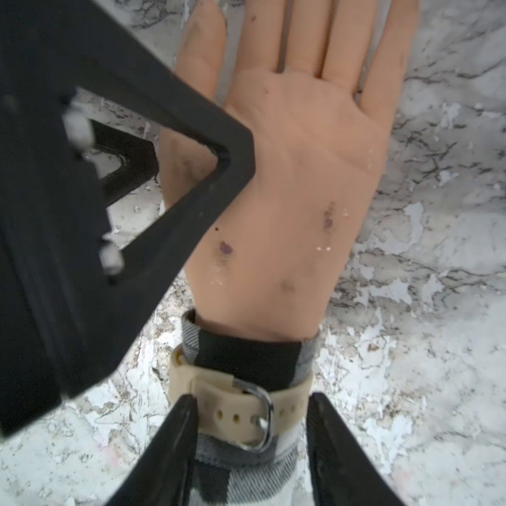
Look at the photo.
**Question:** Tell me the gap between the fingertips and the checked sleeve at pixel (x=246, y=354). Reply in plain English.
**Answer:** Close to 1.7 cm.

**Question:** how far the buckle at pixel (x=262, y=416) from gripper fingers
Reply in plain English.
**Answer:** The buckle at pixel (x=262, y=416) is 0.5 cm away.

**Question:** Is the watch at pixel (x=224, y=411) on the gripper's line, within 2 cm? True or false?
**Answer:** true

